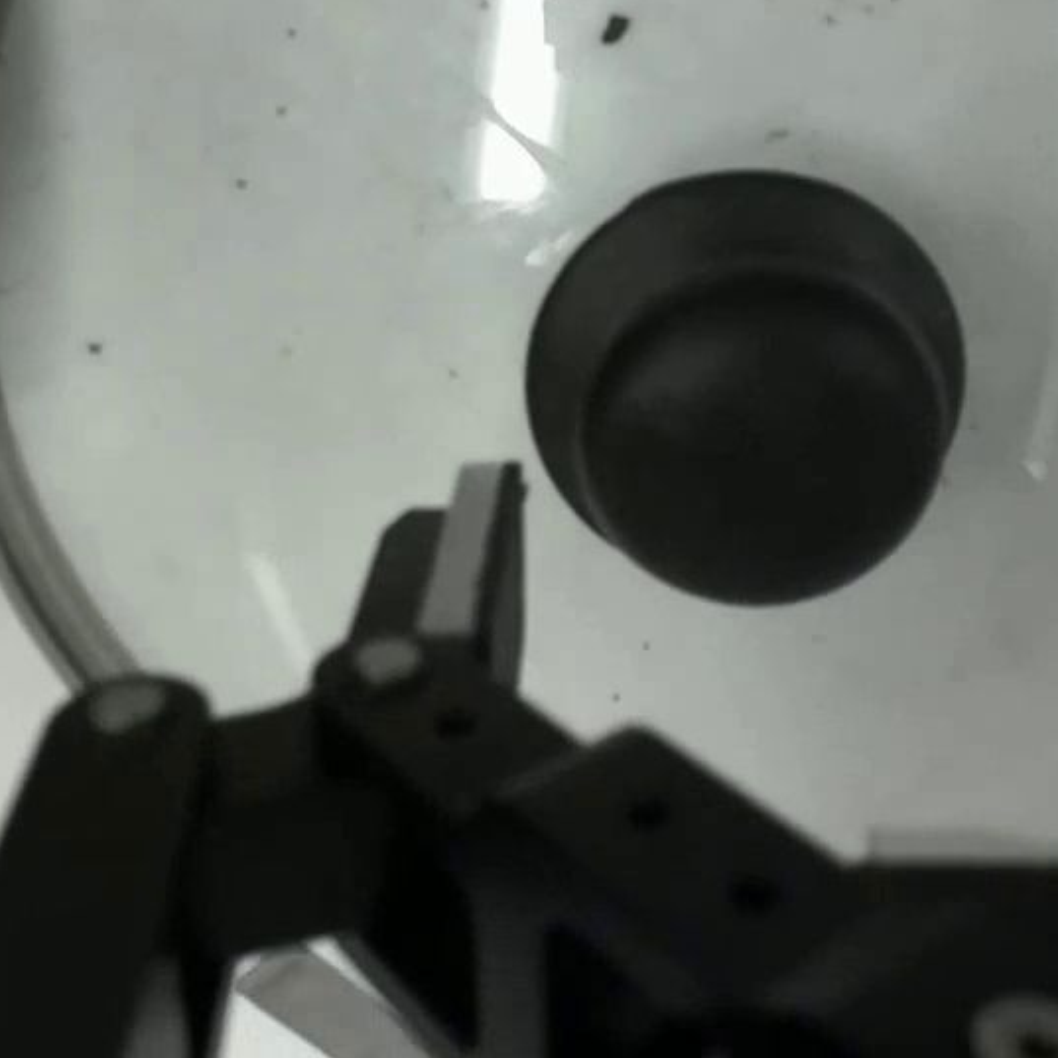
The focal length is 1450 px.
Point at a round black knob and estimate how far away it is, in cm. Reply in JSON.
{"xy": [747, 333], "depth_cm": 19.4}
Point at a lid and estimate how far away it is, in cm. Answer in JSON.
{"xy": [861, 22], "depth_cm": 21.7}
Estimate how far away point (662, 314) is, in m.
0.196
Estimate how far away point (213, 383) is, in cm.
23.7
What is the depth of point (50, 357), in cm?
23.6
